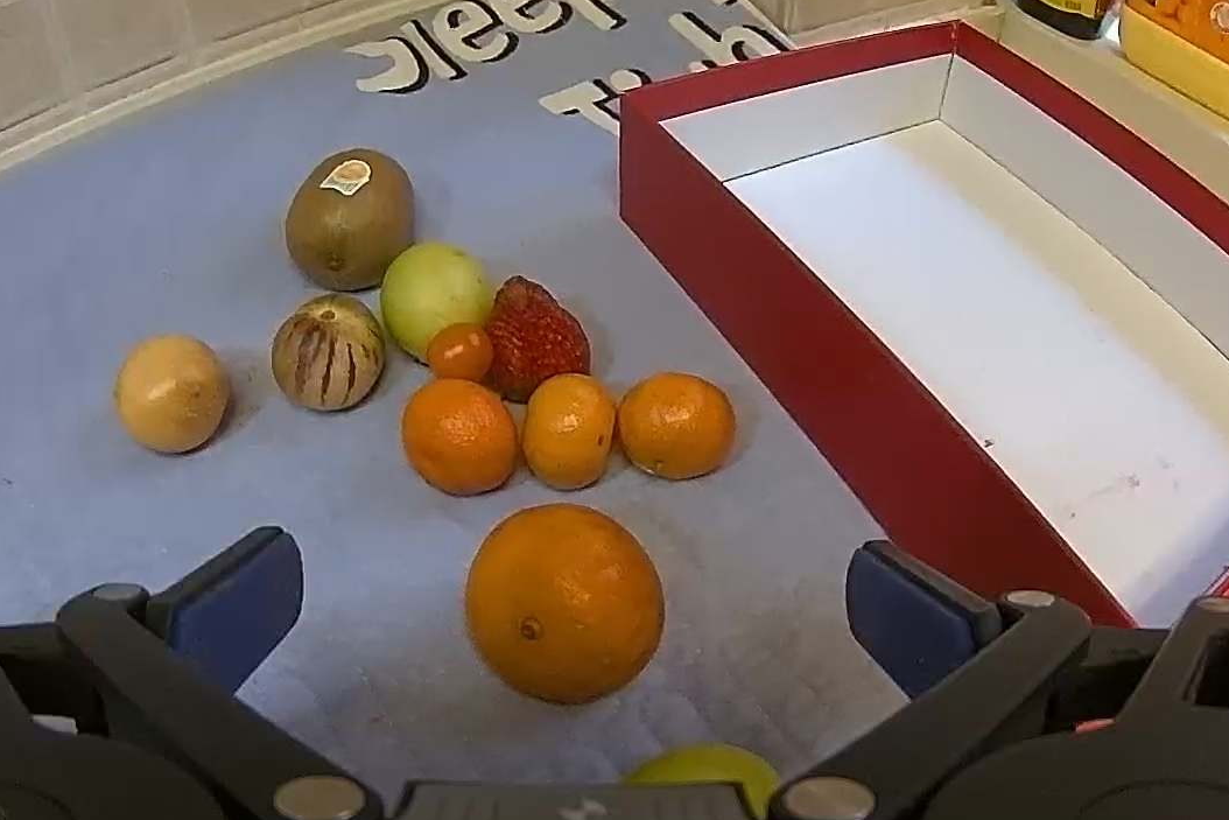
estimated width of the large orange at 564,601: 2.3 inches
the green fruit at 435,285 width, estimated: 1.7 inches
